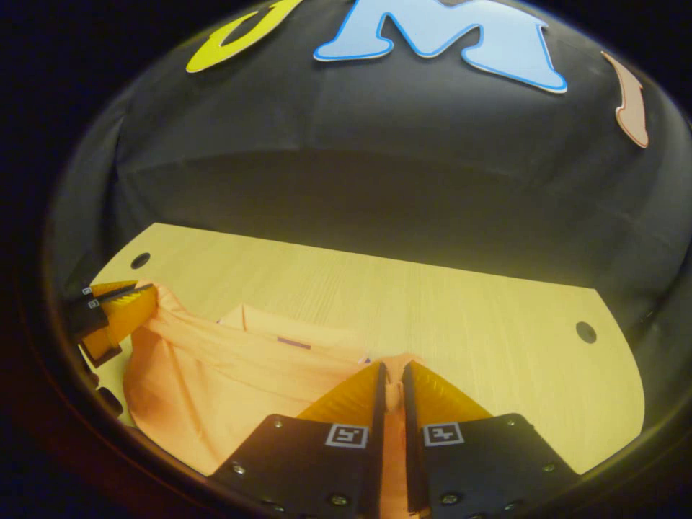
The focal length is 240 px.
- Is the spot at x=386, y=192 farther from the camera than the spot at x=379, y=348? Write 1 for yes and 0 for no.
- 1
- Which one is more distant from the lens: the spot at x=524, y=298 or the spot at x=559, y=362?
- the spot at x=524, y=298
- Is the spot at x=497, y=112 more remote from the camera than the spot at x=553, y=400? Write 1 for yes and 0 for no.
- 1
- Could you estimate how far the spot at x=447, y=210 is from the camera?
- approximately 29.6 centimetres
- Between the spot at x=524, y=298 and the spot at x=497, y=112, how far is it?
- approximately 32.6 centimetres
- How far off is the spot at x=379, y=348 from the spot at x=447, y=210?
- approximately 22.8 centimetres
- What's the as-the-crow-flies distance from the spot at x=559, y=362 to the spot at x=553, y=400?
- approximately 6.8 centimetres
